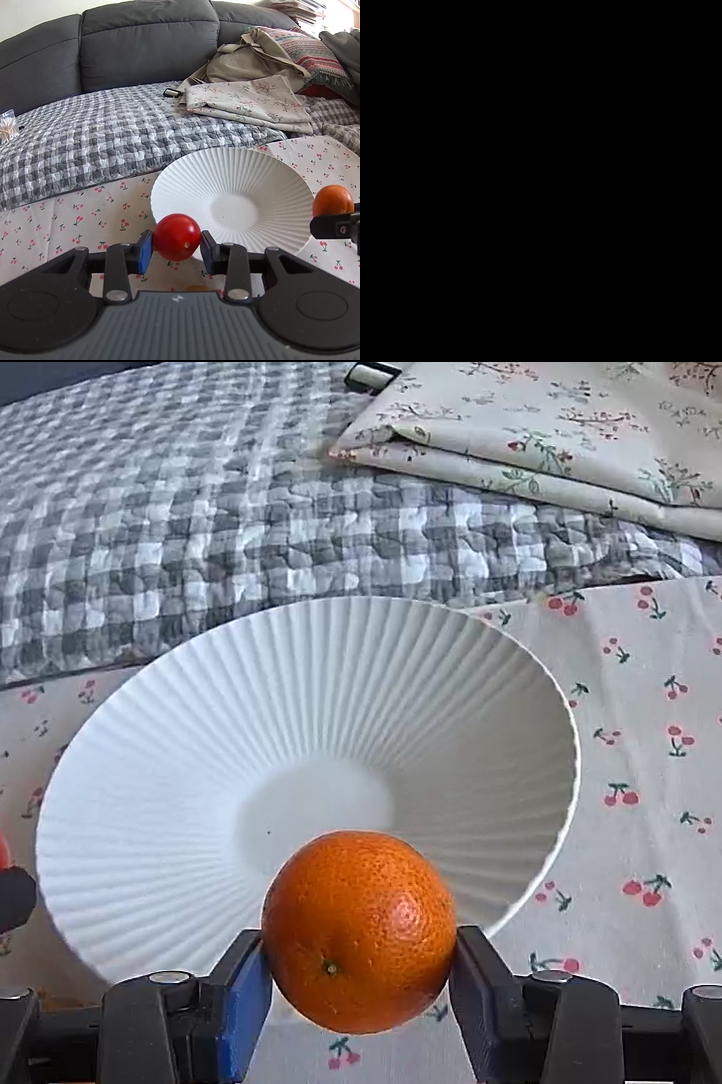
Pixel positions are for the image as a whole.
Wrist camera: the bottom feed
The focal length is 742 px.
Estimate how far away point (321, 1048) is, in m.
0.243
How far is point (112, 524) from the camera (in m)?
0.431
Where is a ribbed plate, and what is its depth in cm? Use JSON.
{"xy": [182, 756], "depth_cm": 32.7}
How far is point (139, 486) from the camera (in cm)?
45.4
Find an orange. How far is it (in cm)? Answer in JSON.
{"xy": [360, 929], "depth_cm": 11.9}
